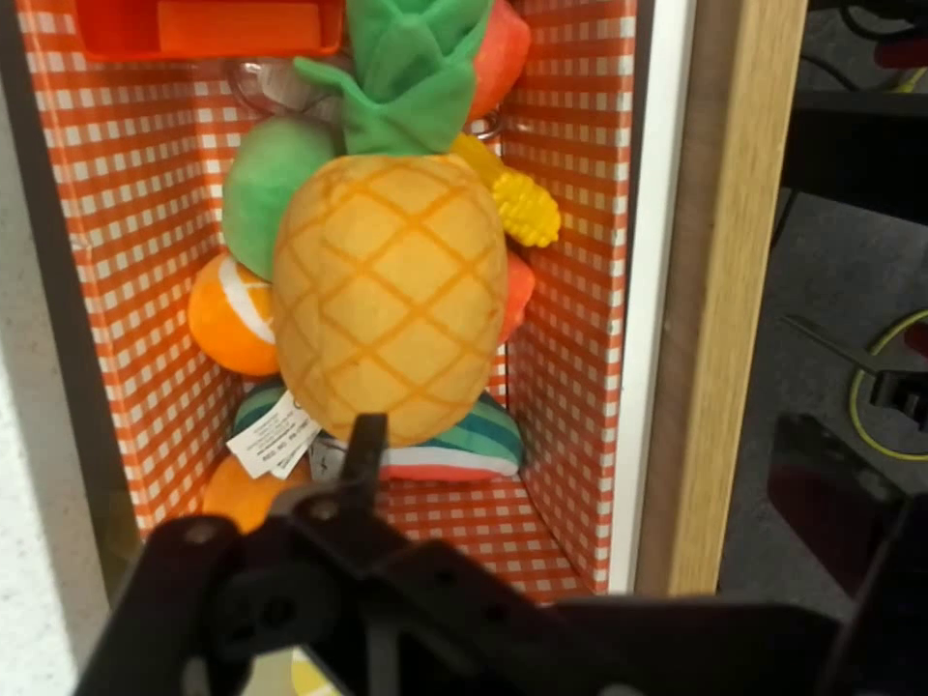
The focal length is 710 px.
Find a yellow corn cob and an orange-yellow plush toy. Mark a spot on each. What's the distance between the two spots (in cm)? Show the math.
Yellow corn cob: at (531, 216), depth ≈ 25.8 cm
Orange-yellow plush toy: at (229, 298), depth ≈ 27.5 cm
Offset in the image plane ≈ 11.8 cm
Depth offset = 27.5 − 25.8 = 1.7 cm
Total distance = √(offset in the image plane² + depth offset²) = √(11.8² + 1.7²) = 11.9 cm
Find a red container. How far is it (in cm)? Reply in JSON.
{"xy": [130, 30], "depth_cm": 22.5}
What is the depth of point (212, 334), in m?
0.281
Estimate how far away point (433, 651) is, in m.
0.084
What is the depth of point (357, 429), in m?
0.146
